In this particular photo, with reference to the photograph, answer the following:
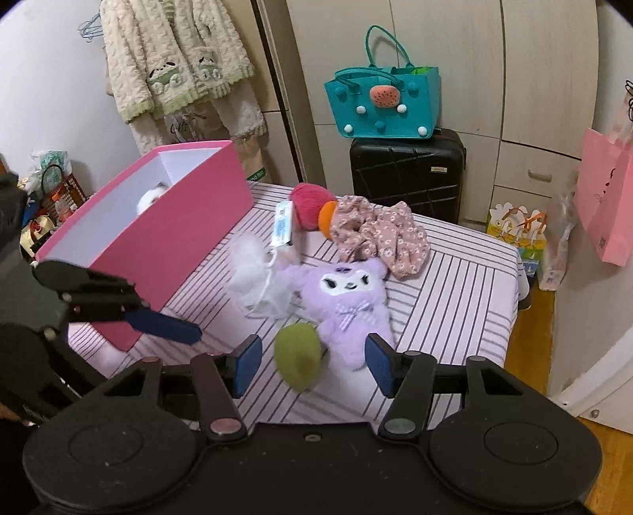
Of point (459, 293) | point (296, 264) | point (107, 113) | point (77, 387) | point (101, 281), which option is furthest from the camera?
point (107, 113)

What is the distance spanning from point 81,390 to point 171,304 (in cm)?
22.3

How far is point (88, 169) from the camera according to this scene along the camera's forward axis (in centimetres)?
109.9

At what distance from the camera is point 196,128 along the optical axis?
1.33m

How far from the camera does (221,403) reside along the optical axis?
7.0 centimetres

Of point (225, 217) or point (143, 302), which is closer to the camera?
point (143, 302)

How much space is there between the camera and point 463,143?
2.716 feet

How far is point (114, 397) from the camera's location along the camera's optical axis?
0.201 ft

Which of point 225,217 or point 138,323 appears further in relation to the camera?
point 225,217

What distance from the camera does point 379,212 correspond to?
0.30 m

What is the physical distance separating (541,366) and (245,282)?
1.00m

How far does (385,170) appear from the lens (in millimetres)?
805

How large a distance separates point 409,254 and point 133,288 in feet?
0.80

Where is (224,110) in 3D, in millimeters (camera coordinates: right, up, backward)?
(-377, 706, -1084)

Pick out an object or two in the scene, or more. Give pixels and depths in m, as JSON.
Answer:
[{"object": "open pink cardboard box", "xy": [190, 222], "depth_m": 0.324}, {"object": "olive-green teardrop foam sponge", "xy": [298, 355], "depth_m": 0.215}, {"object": "lilac plush toy", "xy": [348, 301], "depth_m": 0.235}]

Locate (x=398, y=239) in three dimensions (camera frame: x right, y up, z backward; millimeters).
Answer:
(83, 35, -276)

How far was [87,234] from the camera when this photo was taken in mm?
359

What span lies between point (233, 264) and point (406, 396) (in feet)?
0.74
